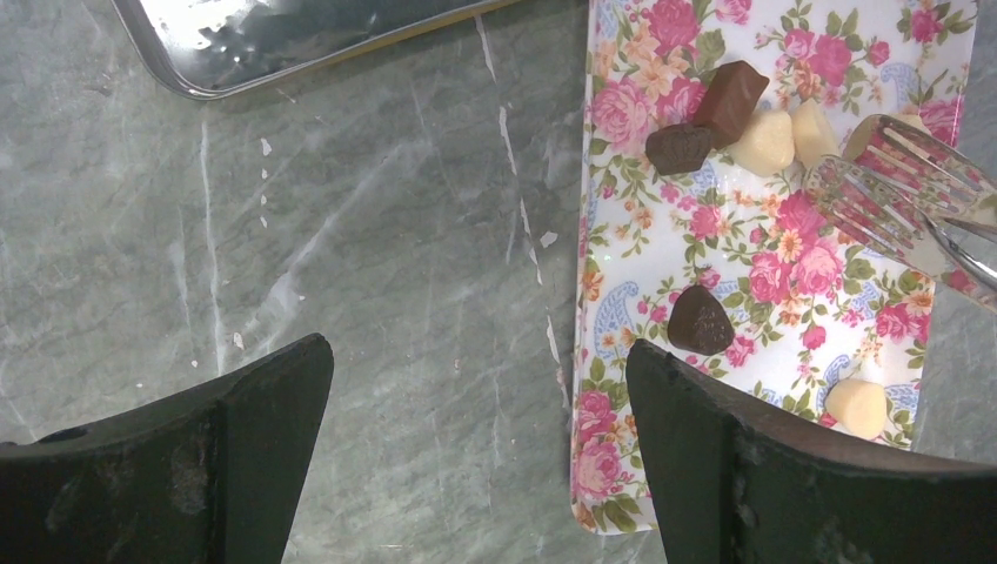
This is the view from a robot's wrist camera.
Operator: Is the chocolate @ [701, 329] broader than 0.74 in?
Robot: Yes
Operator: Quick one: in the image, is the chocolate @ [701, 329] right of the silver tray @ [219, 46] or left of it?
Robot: Right
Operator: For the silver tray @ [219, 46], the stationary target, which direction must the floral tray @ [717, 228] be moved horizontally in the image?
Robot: Left
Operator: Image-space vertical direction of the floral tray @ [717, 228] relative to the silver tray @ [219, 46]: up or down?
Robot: Down
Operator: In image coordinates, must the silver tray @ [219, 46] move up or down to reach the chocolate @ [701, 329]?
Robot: Down
